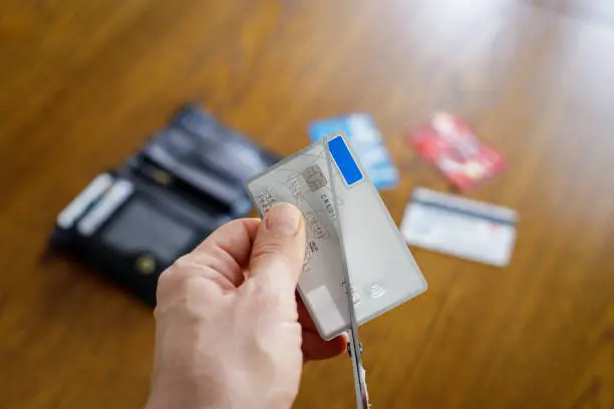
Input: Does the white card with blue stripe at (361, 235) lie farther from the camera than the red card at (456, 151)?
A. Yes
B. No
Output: B.
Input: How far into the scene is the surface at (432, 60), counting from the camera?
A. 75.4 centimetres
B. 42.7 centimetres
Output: A.
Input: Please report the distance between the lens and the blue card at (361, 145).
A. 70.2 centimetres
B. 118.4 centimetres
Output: A.
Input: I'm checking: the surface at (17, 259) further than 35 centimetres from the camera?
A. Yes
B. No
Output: A.
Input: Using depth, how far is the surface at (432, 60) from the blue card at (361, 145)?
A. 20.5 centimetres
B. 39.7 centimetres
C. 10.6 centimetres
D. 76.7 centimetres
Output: C.
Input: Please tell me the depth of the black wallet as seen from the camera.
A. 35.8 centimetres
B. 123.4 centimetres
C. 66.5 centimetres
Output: C.
